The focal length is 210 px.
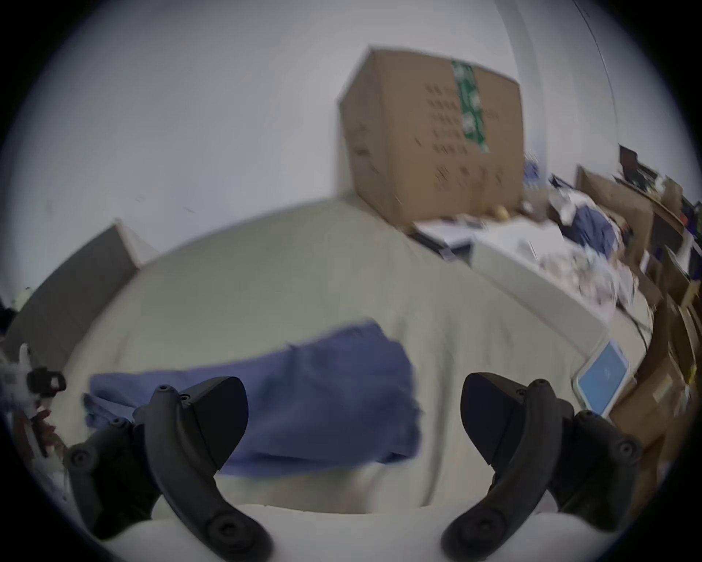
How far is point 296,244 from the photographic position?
0.58 meters

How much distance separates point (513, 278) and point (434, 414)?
255 mm

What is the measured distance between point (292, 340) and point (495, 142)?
763 millimetres

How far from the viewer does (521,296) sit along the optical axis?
27.1 cm

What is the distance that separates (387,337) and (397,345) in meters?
0.02

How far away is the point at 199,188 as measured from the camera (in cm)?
85.4

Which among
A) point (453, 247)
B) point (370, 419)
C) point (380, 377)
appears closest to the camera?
point (370, 419)

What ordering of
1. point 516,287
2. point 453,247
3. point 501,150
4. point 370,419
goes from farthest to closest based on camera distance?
point 501,150 > point 453,247 > point 516,287 > point 370,419

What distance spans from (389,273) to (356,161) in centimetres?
66.2

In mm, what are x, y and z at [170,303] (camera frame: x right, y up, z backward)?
(-512, -64, -441)

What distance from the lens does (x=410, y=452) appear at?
153 millimetres

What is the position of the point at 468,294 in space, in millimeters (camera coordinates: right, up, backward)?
(197, -22, -313)

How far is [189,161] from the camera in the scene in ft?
2.48

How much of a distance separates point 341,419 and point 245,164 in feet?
3.73

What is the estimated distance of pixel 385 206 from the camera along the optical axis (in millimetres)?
611

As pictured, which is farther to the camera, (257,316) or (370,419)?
(257,316)

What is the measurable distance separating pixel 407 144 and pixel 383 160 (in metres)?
0.09

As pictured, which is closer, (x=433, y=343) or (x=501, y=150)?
(x=433, y=343)

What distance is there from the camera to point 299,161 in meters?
0.93

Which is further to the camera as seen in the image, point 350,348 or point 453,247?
point 453,247

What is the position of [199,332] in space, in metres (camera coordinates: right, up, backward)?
(-0.297, -0.100, -0.331)

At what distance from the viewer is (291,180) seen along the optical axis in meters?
0.97

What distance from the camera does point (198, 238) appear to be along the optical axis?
986mm
